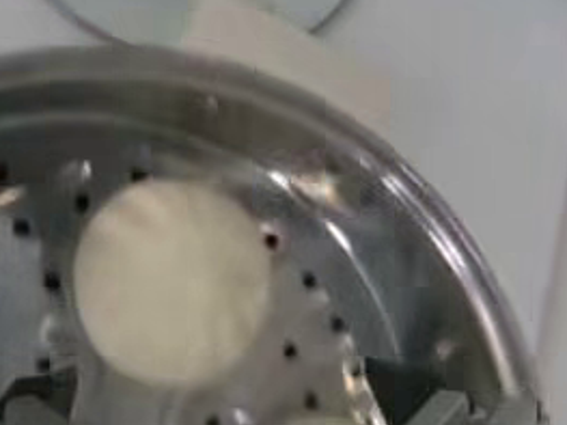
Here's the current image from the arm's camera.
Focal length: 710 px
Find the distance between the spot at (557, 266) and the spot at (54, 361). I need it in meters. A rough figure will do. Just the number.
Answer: 0.42
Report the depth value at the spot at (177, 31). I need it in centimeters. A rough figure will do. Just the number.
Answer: 45
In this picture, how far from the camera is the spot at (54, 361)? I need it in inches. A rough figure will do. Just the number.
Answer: 11
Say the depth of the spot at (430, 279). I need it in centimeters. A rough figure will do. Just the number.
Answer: 28
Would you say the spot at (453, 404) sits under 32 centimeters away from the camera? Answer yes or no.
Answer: yes
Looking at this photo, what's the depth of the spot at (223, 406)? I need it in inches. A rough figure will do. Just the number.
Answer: 11
